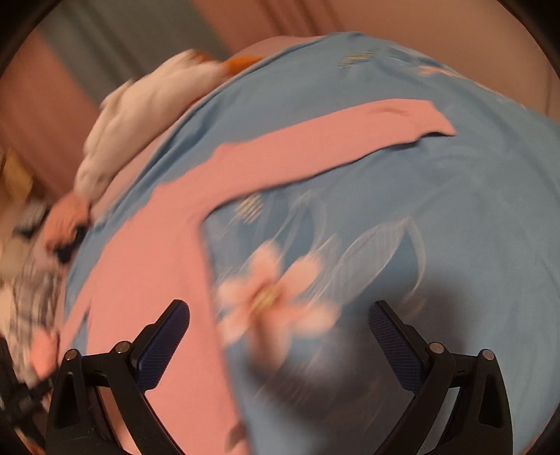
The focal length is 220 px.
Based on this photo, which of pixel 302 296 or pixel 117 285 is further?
pixel 117 285

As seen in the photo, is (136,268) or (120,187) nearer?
(136,268)

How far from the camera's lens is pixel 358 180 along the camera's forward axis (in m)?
0.169

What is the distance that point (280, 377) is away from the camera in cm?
11.6

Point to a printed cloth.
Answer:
(27, 290)

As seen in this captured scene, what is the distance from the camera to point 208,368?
0.450 feet

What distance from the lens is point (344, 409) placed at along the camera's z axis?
3.52 inches

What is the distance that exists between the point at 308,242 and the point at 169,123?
517mm

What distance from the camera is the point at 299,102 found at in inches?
11.53

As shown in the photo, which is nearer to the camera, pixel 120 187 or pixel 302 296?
pixel 302 296

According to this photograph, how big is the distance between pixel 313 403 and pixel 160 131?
61.0cm

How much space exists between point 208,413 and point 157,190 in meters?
0.381

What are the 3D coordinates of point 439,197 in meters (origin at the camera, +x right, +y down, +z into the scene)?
(0.120, -0.031, 0.128)

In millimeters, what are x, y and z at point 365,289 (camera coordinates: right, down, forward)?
(53, 32, 124)

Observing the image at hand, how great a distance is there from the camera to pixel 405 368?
0.210 feet

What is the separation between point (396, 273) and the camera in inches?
4.72

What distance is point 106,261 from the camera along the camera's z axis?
0.341m

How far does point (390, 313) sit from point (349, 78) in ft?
1.196
